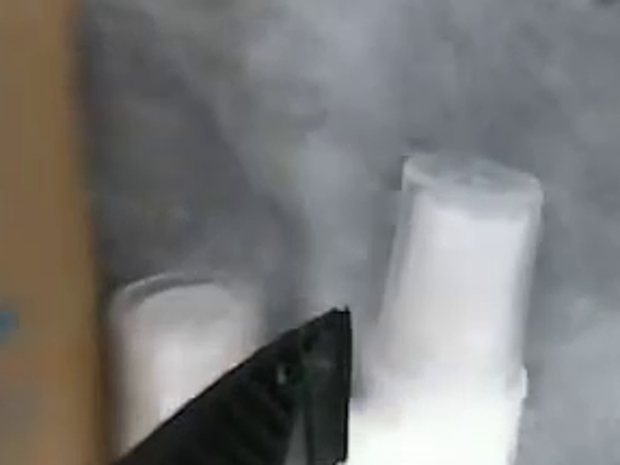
The camera sees the spot at pixel column 180, row 100 at a depth of 13.5 cm.
The depth of the spot at pixel column 171, row 323 is 13.9 cm.
The z-distance from the camera to the spot at pixel column 184, row 141 is 13.7 cm.
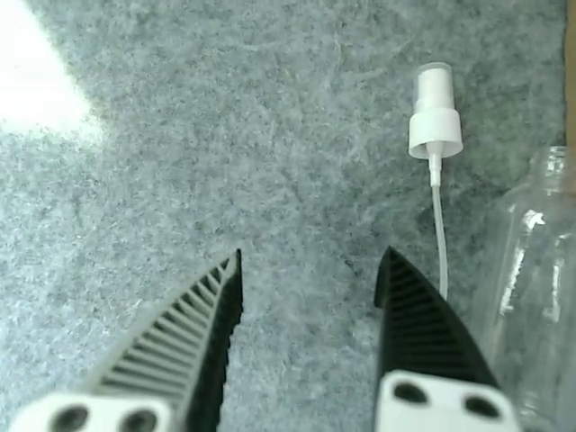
The camera sees the bottle at column 540, row 271 at a depth of 17.8 cm.
The depth of the spot at pixel column 220, row 196 is 19.9 cm.
The z-distance from the camera to the spot at pixel column 545, row 322 is 17.6 cm.
